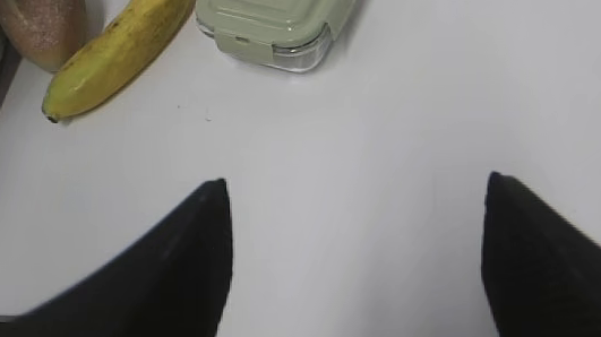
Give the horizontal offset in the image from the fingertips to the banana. 16.7 centimeters to the left
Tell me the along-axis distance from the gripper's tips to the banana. 26.9 centimeters
